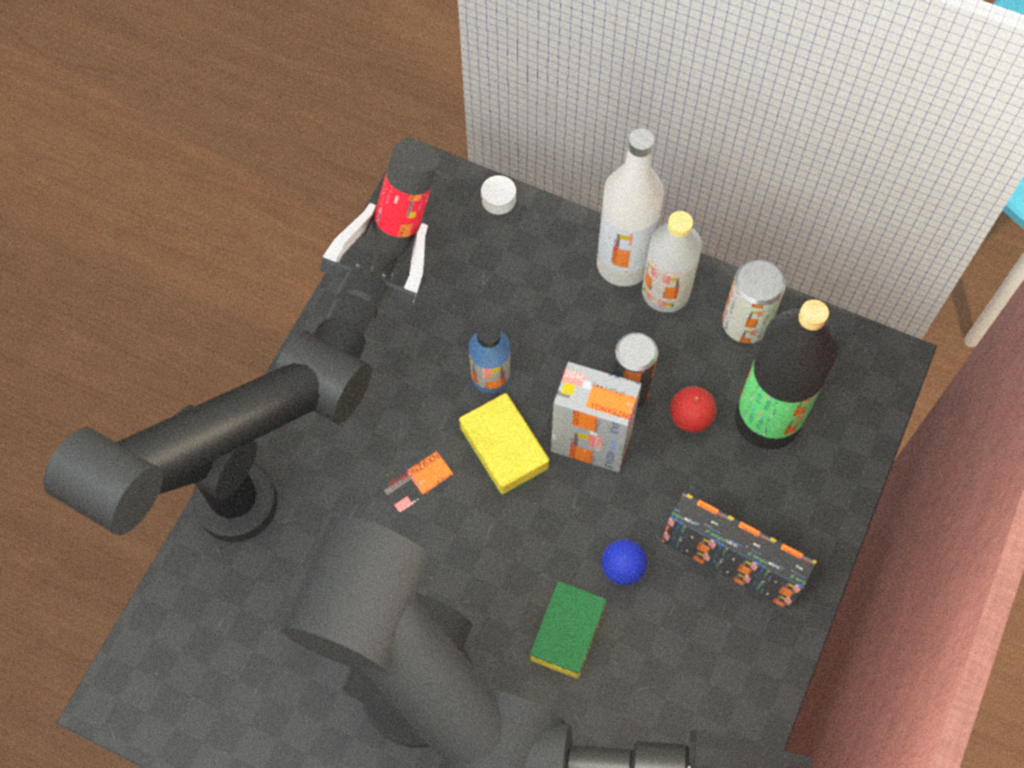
Q1. Estimate the true distance between the can located at column 636, row 362 and the point at column 313, row 405.
A1. About 0.4m.

Q2. what is distance of the point at column 550, row 643 to the camera
A2. That's 1.6m.

Q3. Give me the direct distance from the bottle located at column 402, row 202 to the point at column 643, row 261.
A3. About 0.3m apart.

Q4. How far away does the bottle located at column 402, row 202 sit from the point where this was shot?
A4. 1.7m, roughly.

Q5. Depth of the point at column 795, row 733 from the viewer?
A5. It's 2.0m away.

Q6. Out of the can located at column 636, row 362 and the point at column 776, row 254, which one is the farther away?
A6. The point at column 776, row 254.

Q7. Work out which of the sponge located at column 504, row 444 and the point at column 457, row 41 is closer to the camera.
A7. Looks like the sponge located at column 504, row 444.

